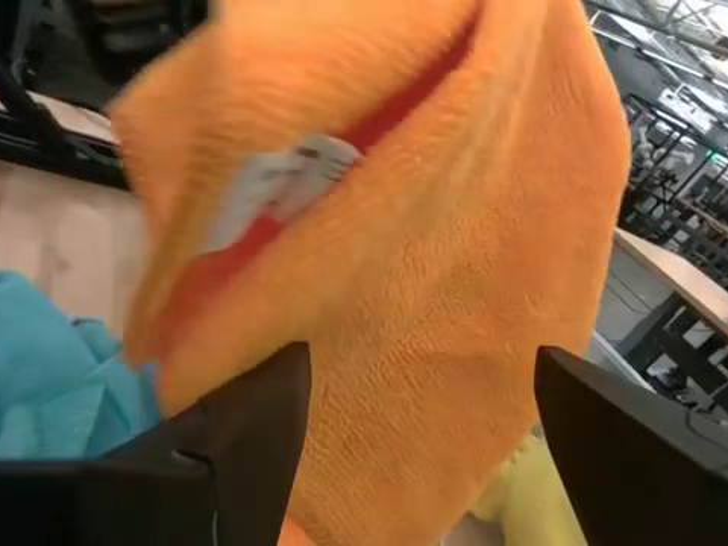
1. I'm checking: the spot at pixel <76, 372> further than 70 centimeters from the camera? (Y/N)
N
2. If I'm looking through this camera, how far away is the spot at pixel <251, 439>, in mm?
Its depth is about 68 millimeters.
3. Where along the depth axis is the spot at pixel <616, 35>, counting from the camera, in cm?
Its depth is about 505.3 centimeters.
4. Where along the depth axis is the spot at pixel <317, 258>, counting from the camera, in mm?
I'd estimate 100 millimeters.
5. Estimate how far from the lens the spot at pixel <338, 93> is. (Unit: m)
I'd say 0.092 meters.
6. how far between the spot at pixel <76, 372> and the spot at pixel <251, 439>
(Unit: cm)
Estimated: 27.9 centimeters.
